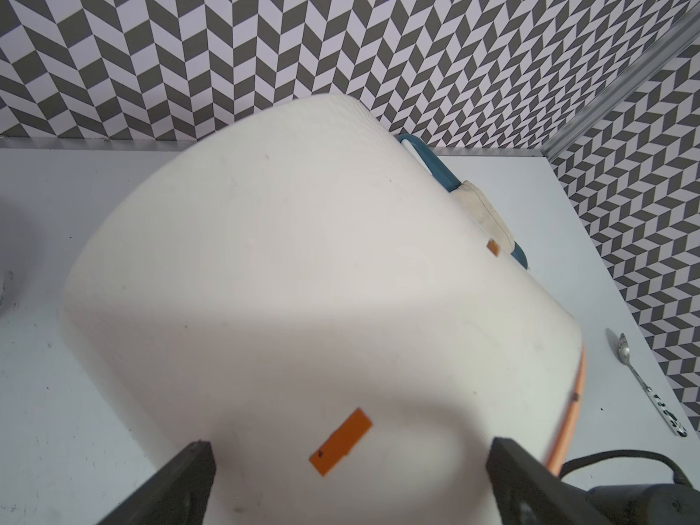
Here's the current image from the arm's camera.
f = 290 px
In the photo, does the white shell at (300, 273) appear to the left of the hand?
yes
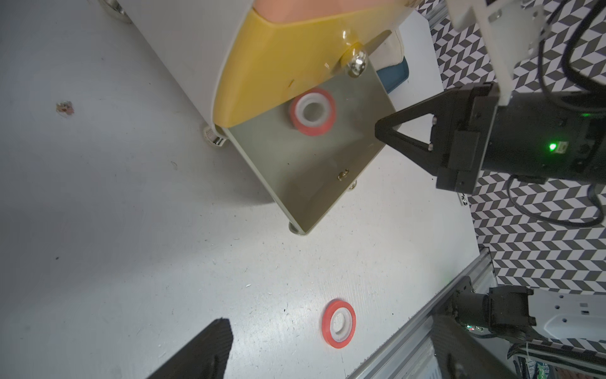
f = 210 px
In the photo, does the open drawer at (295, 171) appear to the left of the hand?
yes
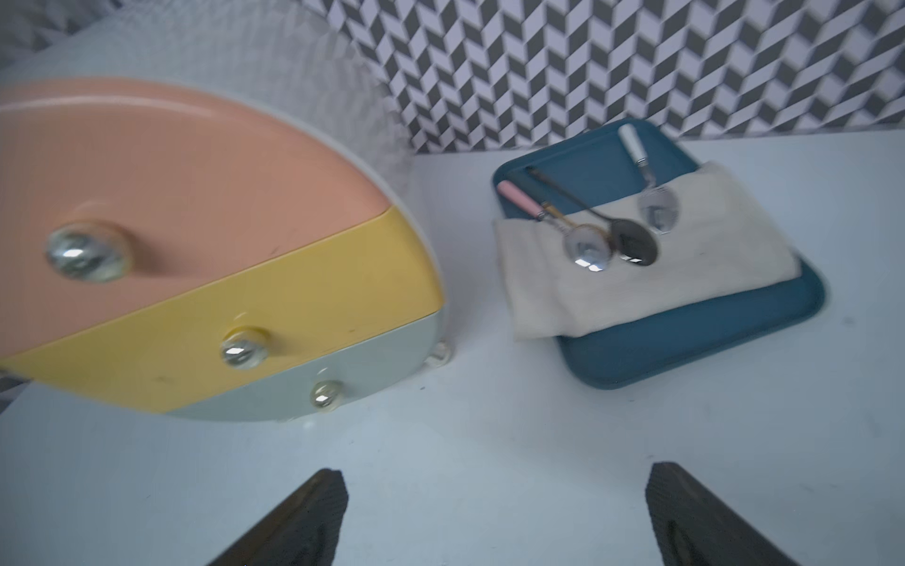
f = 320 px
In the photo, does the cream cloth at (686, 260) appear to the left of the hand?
no
